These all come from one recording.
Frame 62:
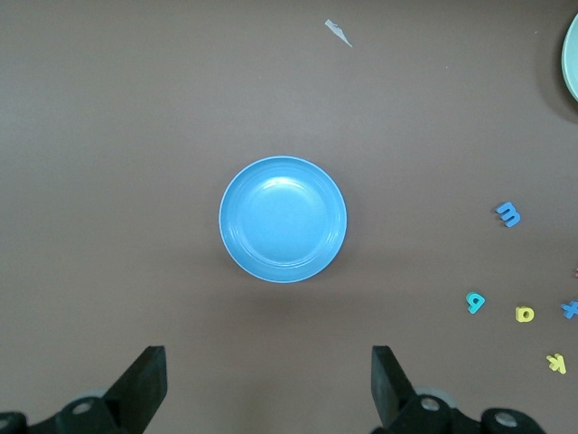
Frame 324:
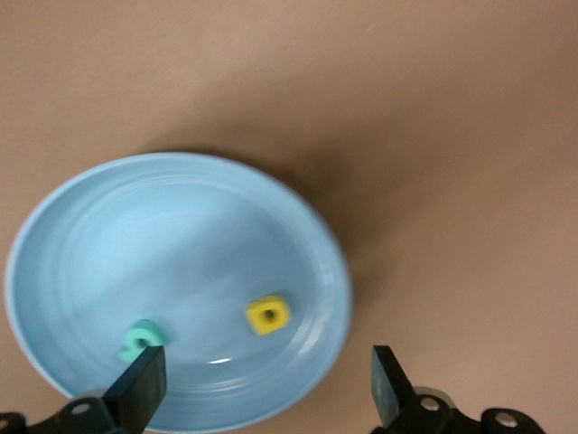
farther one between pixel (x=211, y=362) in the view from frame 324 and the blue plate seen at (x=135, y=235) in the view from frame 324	Pixel (x=211, y=362) in the view from frame 324
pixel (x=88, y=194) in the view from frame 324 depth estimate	18.9 cm
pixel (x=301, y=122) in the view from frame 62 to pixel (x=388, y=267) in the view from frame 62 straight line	27.1 cm
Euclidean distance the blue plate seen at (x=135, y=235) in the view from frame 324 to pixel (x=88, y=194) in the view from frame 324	3.5 cm
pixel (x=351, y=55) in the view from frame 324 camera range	19.0 cm
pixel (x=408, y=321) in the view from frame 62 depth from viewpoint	58.0 cm
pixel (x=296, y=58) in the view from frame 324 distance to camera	18.8 cm
